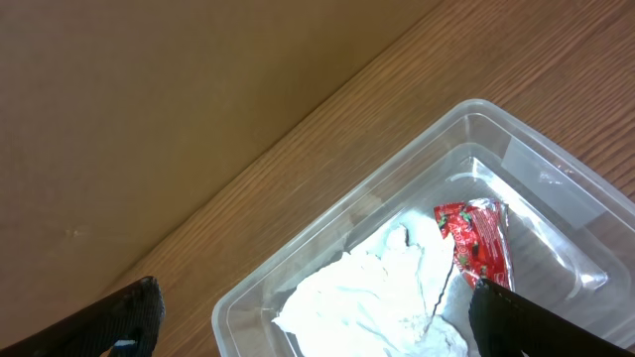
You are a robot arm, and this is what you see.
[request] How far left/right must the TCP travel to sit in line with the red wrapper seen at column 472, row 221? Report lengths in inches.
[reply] right: 5.9 in
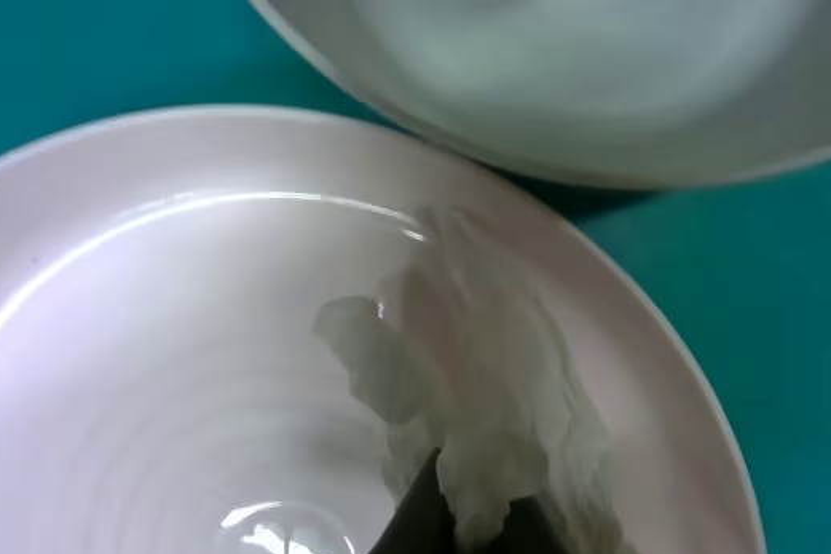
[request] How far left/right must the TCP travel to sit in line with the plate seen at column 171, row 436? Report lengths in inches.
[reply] left: 2.5 in
